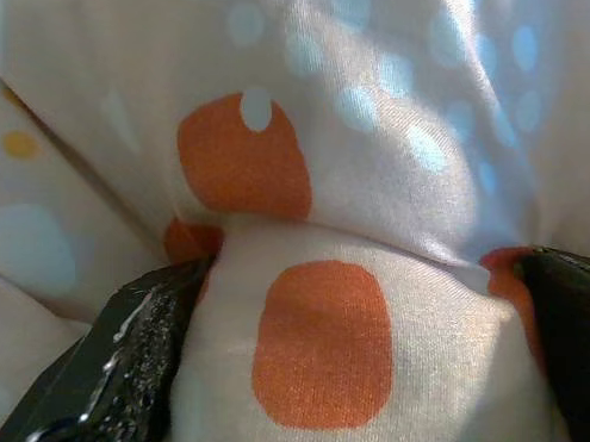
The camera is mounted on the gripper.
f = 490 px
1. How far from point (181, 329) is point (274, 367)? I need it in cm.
2.0
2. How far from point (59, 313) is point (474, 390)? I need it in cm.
7.8
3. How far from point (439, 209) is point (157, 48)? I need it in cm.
5.3
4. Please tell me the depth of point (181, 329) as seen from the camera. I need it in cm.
8.1
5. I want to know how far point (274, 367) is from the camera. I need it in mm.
70
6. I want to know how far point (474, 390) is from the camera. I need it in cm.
7.2
